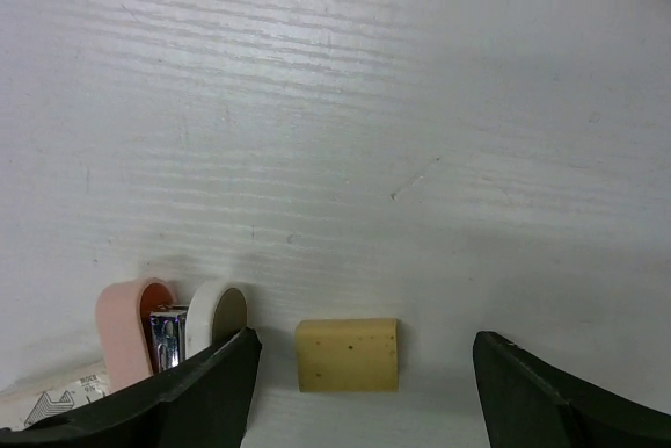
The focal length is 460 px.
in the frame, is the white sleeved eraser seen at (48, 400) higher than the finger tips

no

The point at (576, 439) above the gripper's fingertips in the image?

no

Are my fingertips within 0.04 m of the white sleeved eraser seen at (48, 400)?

no

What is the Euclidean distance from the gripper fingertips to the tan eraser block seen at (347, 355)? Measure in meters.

about 0.008 m

